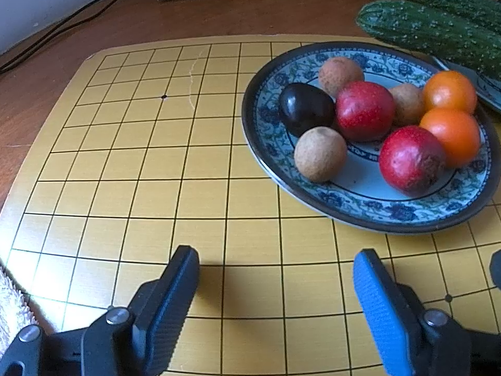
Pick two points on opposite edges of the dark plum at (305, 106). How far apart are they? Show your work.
Actual span ≈ 2.7 cm
Opposite edges: (279, 115), (332, 99)
Span in the image = √((332 − 279)² + (115 − 99)²) = 55 px
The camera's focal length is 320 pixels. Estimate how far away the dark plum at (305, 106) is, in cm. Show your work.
Depth = focal length × actual span ÷ span in the image = 320 × 2.7 ÷ 55 = 15.7 cm
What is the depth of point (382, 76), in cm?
20.2
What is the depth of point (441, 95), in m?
0.154
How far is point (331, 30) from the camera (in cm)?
25.8
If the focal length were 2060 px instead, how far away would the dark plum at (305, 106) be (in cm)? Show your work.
Depth = focal length × actual span ÷ span in the image = 2060 × 2.7 ÷ 55 = 101.1 cm
